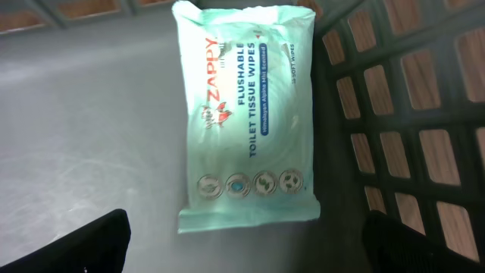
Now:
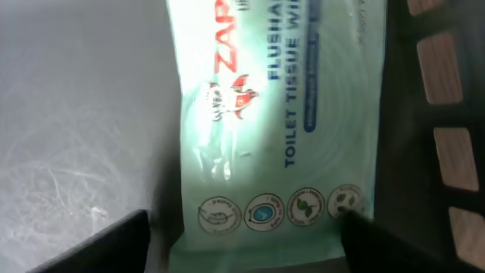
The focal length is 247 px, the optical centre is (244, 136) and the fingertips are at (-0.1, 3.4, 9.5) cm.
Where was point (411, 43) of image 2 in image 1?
[333, 81]
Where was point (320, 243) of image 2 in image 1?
[276, 208]
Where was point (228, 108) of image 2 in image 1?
[215, 121]
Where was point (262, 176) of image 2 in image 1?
[236, 162]
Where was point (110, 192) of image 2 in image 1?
[141, 179]
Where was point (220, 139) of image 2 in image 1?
[210, 139]
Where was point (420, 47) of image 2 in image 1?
[338, 84]
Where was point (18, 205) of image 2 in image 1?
[81, 187]
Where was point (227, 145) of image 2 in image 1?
[214, 143]
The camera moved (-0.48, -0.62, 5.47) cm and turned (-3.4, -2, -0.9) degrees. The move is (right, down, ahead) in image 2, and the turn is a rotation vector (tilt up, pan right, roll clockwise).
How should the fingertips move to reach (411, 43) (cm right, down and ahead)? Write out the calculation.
Match in image 1: (333, 81)
Lens distortion: small
With the camera's turn undone = (333, 81) rotated by (3.4, 2, 0.9) degrees = (345, 66)
Parallax in x = 345 - 411 = -66 px
Pixels from centre = 345 - 244 = 101 px
Depth = (focal length × move right - pixels from centre × move ahead) / parallax = (247 × (-0.48) - 101 × 5.47) / (-66) = (-118.56 - 552.47) / (-66) = -671.03 / (-66) = 10.2 cm
Right of the camera = (x - centre x) × depth / focal length = (411 - 244) × 10.2 / 247 = 6.9 cm
Down from the camera = (y - centre y) × depth / focal length = (43 - 136) × 10.2 / 247 = -3.8 cm
Offset = (right, down, depth) - fingertips = (6.9, -3.8, 10.2) - (-0.1, 3.4, 9.5) = (7.0, -7.2, 0.7) cm
Is that point where the fingertips would close? no
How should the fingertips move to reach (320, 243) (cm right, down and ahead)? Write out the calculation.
Match in image 1: (276, 208)
Lens distortion: small
With the camera's turn undone = (276, 208) rotated by (3.4, 2, 0.9) degrees = (283, 193)
Parallax in y = 193 - 243 = -50 px
Pixels from centre = 193 - 136 = 57 px
Depth = (focal length × move down - pixels from centre × move ahead) / parallax = (247 × (-0.62) - 57 × 5.47) / (-50) = (-153.14 - 311.79) / (-50) = -464.93 / (-50) = 9.3 cm
Right of the camera = (x - centre x) × depth / focal length = (320 - 244) × 9.3 / 247 = 2.9 cm
Down from the camera = (y - centre y) × depth / focal length = (243 - 136) × 9.3 / 247 = 4.0 cm
Offset = (right, down, depth) - fingertips = (2.9, 4.0, 9.3) - (-0.1, 3.4, 9.5) = (3.0, 0.6, -0.2) cm
Is that point where the fingertips would close? maybe
